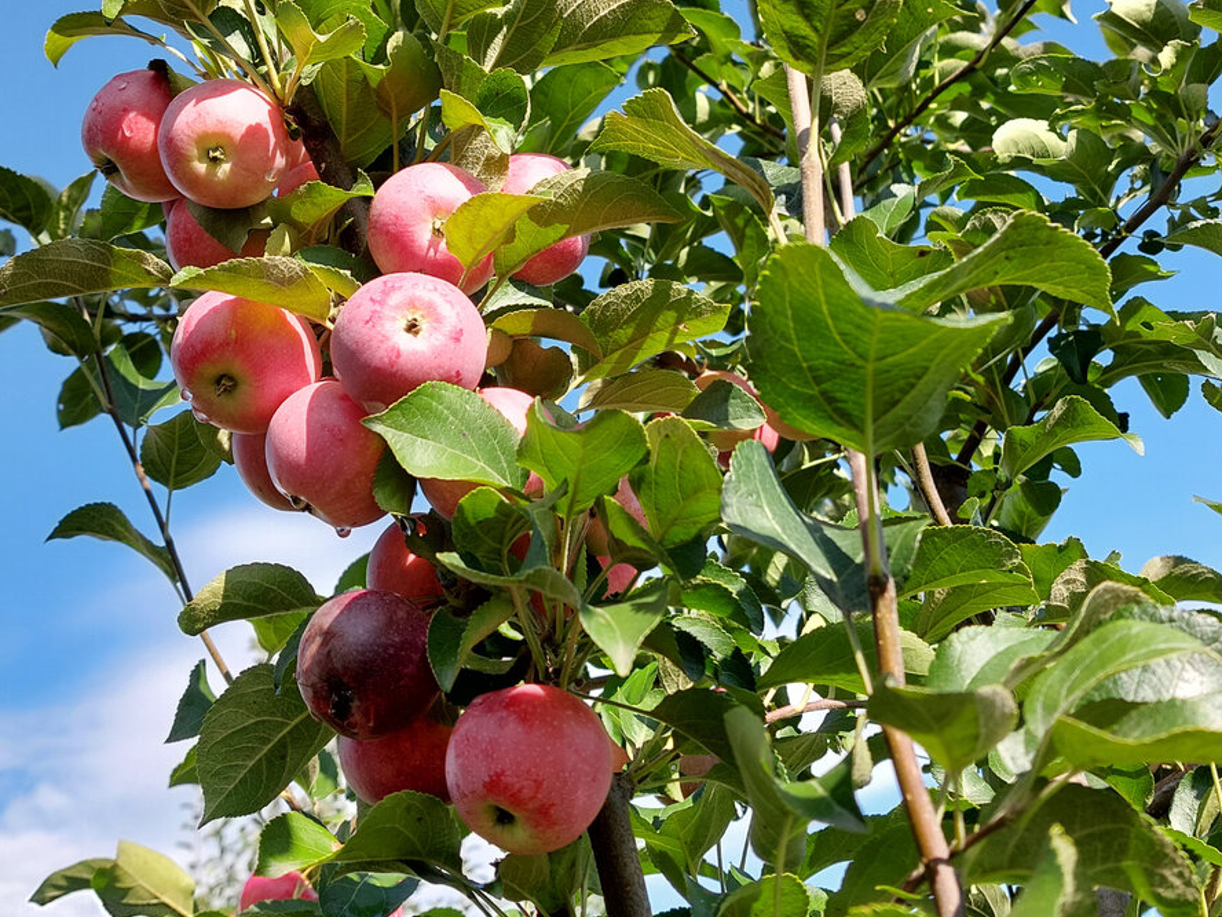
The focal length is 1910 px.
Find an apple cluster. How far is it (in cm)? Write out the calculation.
Location: (335, 448)
Edge pixels: (215, 84), (519, 850)
Apparent size = √((519 - 215)² + (850 - 84)²) = 824 px
Real size ≈ 30.6 cm
Depth = focal length · real size / apparent size = 1910 · 30.6 / 824 = 70.9 cm
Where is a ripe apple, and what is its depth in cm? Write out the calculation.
Location: (529, 767)
Edge pixels: (524, 854), (534, 683)
Apparent size = √((534 - 524)² + (854 - 683)²) = 171 px
Real size ≈ 5.7 cm
Depth = focal length · real size / apparent size = 1910 · 5.7 / 171 = 63.7 cm
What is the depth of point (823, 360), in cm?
55.3
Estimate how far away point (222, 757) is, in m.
0.76
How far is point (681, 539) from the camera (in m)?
0.65
